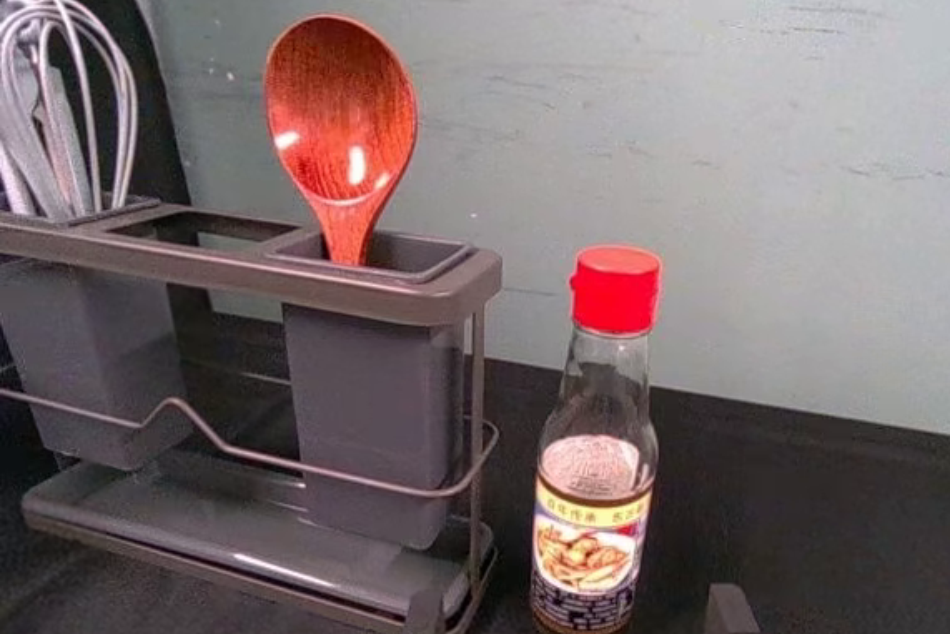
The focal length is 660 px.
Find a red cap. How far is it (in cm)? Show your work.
Position in the image: (616, 282)
Opposite edges: (574, 290), (658, 290)
Span in the image = 658 − 574 = 84 px
Physical span ≈ 2.8 cm
Distance = focal length × physical span ÷ span in the image = 660 × 2.8 ÷ 84 = 22.0 cm
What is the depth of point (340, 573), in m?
0.300
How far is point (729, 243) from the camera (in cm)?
75.1
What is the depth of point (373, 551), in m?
0.311
